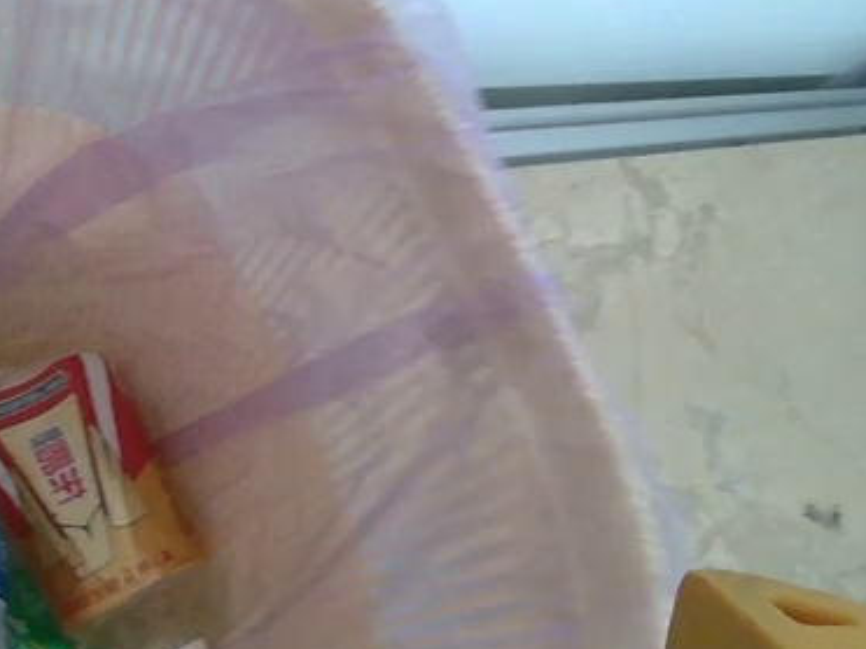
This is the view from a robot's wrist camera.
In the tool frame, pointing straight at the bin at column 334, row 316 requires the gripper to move down.
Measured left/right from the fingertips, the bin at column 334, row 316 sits 0.7 cm to the right.
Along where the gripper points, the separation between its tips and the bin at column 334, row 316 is 13.2 cm.
